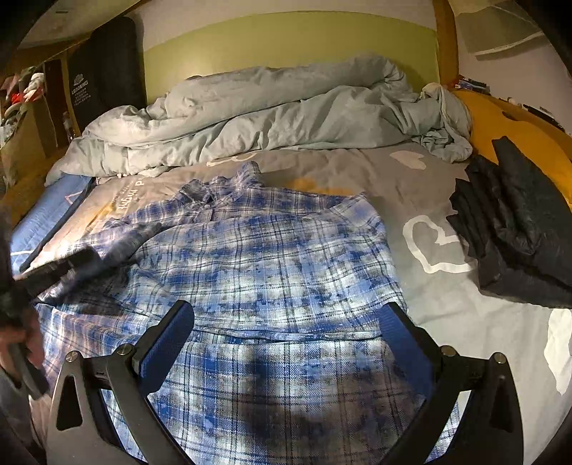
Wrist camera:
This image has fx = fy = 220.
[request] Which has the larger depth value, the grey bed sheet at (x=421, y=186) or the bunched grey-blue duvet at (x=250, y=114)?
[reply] The bunched grey-blue duvet
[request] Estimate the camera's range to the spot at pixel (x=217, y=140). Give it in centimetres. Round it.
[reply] 57 cm
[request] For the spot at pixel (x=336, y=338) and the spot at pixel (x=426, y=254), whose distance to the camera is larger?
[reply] The spot at pixel (x=426, y=254)
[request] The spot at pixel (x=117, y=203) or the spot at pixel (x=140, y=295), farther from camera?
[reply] The spot at pixel (x=117, y=203)
